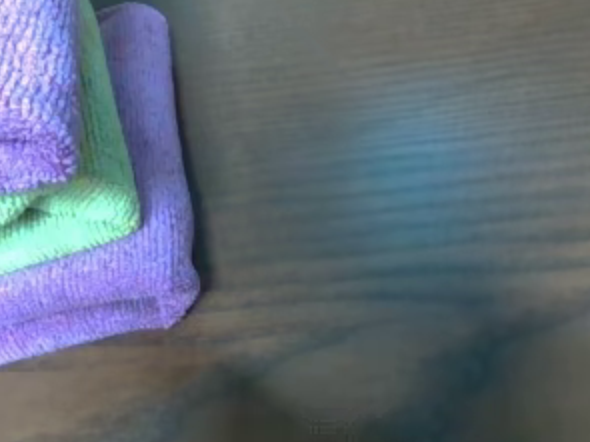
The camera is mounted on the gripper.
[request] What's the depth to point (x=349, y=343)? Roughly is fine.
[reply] I'd estimate 19 centimeters.
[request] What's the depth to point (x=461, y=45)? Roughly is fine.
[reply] I'd estimate 24 centimeters.
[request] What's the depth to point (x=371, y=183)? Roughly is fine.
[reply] I'd estimate 22 centimeters.
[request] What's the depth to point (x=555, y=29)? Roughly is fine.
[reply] I'd estimate 24 centimeters.
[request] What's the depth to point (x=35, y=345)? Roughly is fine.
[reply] I'd estimate 19 centimeters.
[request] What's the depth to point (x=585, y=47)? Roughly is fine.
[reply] I'd estimate 24 centimeters.
